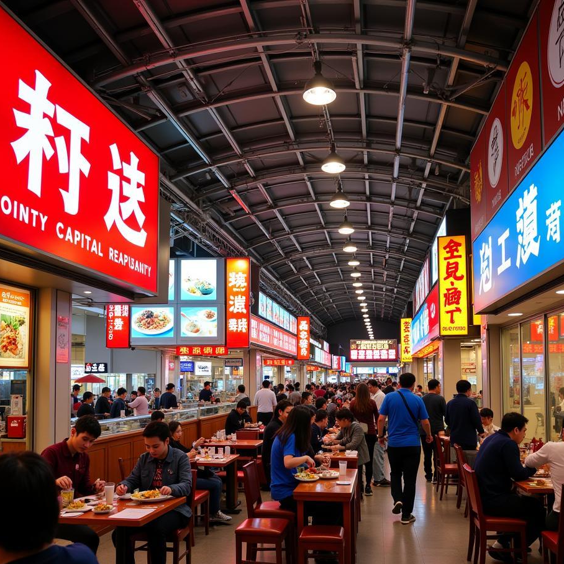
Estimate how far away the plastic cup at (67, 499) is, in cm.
469.5
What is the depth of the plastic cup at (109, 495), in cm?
475.4
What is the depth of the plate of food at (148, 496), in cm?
491.8
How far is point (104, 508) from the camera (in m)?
4.492
